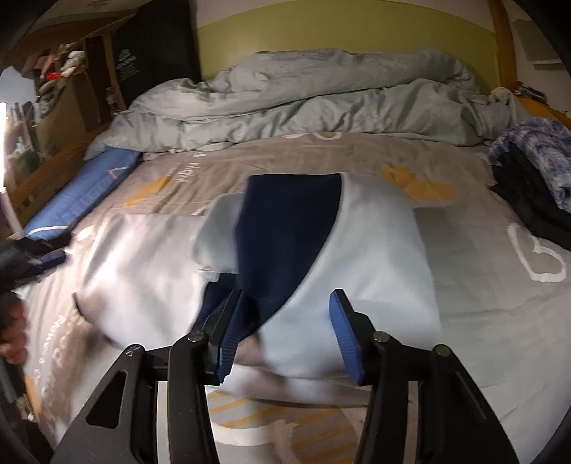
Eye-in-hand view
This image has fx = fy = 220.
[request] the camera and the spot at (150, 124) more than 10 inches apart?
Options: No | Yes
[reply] Yes
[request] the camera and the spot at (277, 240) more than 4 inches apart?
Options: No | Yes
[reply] Yes
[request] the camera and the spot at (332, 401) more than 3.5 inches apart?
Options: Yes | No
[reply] Yes
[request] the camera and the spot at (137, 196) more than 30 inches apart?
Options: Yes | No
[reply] No
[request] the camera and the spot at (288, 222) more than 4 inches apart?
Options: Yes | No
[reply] Yes
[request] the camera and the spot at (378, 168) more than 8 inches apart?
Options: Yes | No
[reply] Yes
